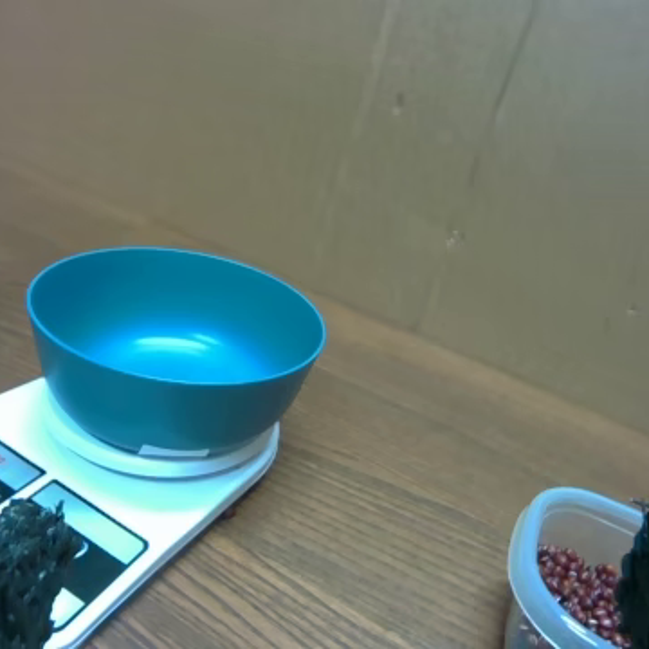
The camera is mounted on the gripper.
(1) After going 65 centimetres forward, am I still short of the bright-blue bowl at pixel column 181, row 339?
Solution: nope
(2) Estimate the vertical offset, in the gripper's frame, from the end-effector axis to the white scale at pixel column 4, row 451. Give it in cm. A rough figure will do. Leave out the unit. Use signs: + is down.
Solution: 12
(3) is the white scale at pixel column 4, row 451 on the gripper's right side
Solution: nope
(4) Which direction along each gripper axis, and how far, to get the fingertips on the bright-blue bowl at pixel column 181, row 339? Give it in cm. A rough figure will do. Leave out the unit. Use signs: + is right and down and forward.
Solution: -12, 11, 30
